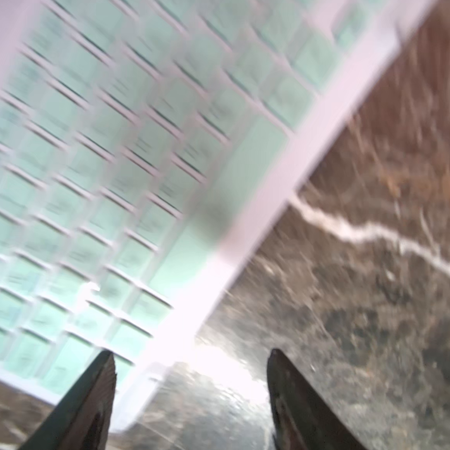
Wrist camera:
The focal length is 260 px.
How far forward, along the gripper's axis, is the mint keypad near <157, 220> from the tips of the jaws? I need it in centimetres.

4.0

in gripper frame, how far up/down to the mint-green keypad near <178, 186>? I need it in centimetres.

up 4.8

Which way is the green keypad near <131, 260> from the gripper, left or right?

left

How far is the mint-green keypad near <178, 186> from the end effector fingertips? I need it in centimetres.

6.5

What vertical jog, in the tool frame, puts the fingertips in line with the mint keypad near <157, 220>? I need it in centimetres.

up 3.5

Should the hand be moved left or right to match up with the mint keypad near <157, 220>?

left

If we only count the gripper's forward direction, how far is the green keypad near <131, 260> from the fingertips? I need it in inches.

1.4

